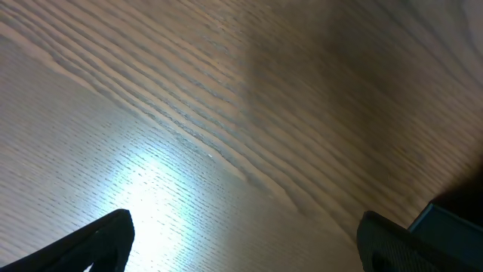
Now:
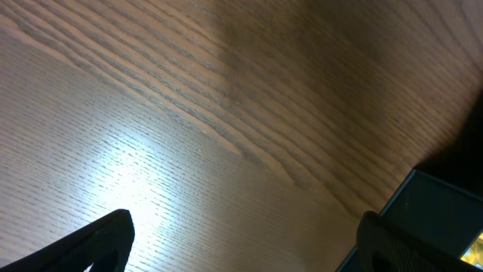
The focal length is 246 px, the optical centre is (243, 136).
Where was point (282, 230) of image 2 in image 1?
[285, 258]
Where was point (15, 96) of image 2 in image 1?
[44, 117]
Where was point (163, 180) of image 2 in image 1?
[169, 201]
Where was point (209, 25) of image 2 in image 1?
[218, 56]
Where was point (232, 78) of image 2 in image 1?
[238, 106]
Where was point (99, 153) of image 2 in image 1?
[112, 171]
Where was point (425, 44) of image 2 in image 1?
[433, 76]
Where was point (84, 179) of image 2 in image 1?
[96, 195]
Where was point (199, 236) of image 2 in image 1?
[201, 259]
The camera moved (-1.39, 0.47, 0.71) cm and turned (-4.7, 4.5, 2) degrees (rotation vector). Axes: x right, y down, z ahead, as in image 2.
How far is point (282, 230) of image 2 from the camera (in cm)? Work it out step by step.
Match in image 1: (285, 258)
Lens distortion: small
Corrected for the turn = (285, 258) rotated by (4.7, -4.5, -2) degrees = (268, 232)
Shift in x = 268 − 282 = -14 px
Pixels from centre = 268 − 243 = 25 px
Depth = (focal length × move right − pixels from centre × move ahead) / shift = (246 × (-1.39) − 25 × 0.71) / (-14) = (-341.94 − 17.75) / (-14) = -359.69 / (-14) = 25.7 cm
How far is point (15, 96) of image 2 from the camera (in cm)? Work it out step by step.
Match in image 1: (44, 117)
Lens distortion: small
Corrected for the turn = (44, 117) rotated by (4.7, -4.5, -2) degrees = (7, 102)
Shift in x = 7 − 15 = -8 px, too small to triangulate
Depth ≈ 19.3 cm
